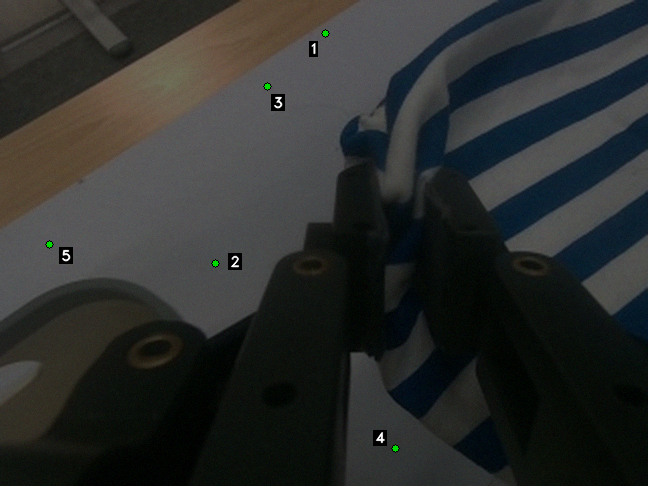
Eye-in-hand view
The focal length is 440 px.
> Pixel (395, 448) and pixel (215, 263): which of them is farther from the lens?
Pixel (215, 263)
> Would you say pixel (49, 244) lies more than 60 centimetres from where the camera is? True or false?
False
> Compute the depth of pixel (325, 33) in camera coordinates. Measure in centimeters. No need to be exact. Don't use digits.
Thirty-five centimetres
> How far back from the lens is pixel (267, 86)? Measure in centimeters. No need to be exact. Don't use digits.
Thirty-three centimetres
